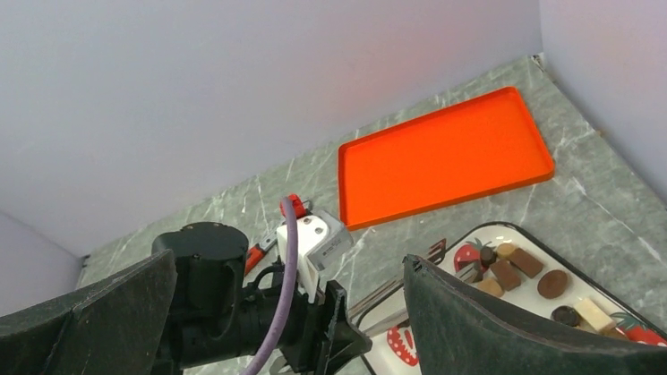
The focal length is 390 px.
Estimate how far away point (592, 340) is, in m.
0.07
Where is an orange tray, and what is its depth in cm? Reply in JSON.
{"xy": [463, 154], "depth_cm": 62.6}
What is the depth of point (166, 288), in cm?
14.0
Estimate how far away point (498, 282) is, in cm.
47.8
